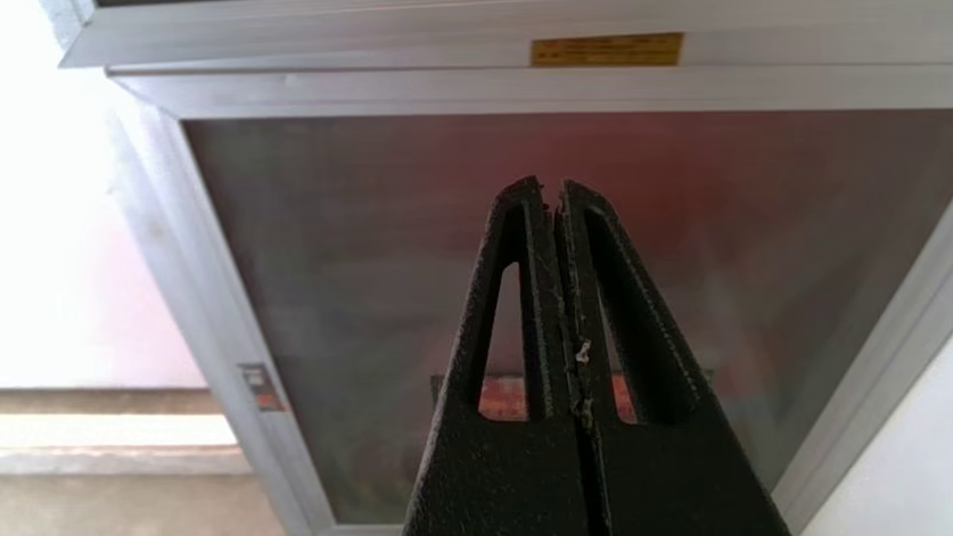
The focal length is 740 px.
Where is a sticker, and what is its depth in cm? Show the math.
Location: (649, 48)
Edges: (531, 50), (680, 48)
Apparent span = sqrt((680 - 531)^2 + (50 - 48)^2) = 149 px
Actual span: about 8.9 cm
Depth = focal length * actual span / apparent span = 740 * 8.9 / 149 = 44.2 cm
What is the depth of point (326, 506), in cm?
91.9
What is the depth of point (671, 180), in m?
0.520
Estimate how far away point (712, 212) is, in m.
0.542
